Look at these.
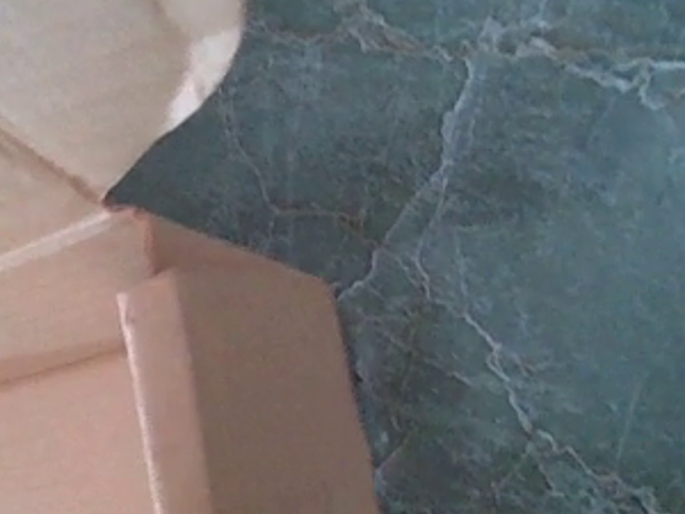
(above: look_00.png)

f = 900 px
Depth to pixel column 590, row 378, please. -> Maybe 11.1 centimeters.
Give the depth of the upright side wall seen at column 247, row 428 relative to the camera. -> That's 9.6 centimeters.
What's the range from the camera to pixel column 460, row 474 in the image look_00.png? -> I'd say 11.7 centimeters.
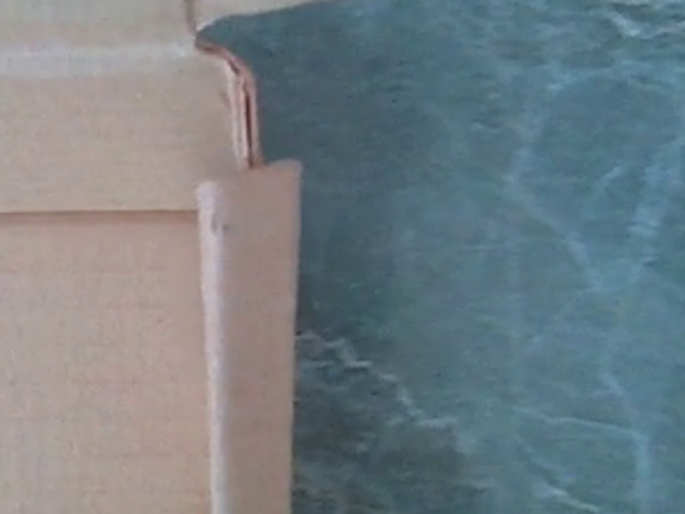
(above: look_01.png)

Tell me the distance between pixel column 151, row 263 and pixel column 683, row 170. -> The distance is about 6.2 centimeters.
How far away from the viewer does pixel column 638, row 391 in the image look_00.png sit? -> It's about 10.9 centimeters away.
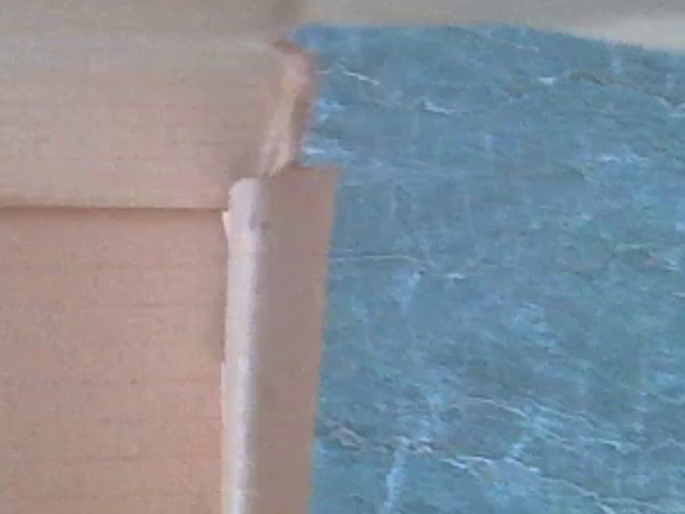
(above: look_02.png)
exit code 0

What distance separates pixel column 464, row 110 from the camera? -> 33.2 centimeters or so.
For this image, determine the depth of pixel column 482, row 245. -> 30.4 centimeters from the camera.
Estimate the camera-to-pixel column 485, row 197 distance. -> That's 31.3 centimeters.
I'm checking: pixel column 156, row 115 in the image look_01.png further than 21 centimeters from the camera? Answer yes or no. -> No.
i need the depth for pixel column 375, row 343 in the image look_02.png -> About 28.4 centimeters.
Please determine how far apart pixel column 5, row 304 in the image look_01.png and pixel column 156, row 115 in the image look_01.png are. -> Roughly 2.8 centimeters in a straight line.
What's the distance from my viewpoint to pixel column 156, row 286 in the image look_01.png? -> About 10.0 centimeters.
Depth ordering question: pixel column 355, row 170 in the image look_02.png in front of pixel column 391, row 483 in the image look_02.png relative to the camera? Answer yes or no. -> No.
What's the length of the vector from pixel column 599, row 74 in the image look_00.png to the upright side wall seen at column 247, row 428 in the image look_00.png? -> Estimated: 6.0 centimeters.
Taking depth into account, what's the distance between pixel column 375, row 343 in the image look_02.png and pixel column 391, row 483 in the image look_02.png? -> I'd say 4.5 centimeters.
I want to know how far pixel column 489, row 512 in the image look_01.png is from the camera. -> Its depth is about 10.4 centimeters.
